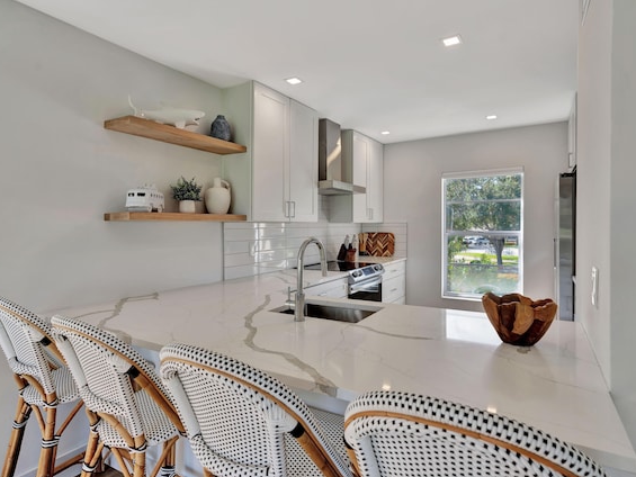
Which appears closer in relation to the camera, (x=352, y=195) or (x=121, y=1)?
(x=121, y=1)

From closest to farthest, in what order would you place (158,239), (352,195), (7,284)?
1. (7,284)
2. (158,239)
3. (352,195)

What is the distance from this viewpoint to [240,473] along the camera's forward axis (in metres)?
0.86

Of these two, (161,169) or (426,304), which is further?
(426,304)

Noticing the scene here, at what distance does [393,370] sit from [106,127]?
1989 millimetres

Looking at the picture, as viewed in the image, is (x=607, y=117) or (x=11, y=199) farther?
(x=11, y=199)

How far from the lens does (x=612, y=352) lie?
33.9 inches

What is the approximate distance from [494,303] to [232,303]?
134 centimetres

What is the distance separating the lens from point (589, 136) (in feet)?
3.96

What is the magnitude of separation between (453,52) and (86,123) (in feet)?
6.96

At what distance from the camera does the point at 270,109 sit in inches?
112

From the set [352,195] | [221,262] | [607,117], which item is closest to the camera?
[607,117]

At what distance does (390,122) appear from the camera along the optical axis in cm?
369

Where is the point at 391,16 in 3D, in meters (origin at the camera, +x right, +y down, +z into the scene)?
(0.37, -1.11, 1.84)

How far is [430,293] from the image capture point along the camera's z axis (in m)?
4.39

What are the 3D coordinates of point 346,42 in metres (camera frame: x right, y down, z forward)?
(0.16, -1.11, 2.10)

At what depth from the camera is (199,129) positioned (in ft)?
8.72

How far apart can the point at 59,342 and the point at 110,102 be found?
1.47 metres

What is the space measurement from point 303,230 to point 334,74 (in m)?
1.65

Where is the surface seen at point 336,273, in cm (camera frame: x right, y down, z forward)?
(16, 31, 325)

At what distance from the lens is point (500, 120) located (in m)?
3.63

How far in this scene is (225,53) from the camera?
2250mm

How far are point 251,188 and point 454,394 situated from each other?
2108 mm
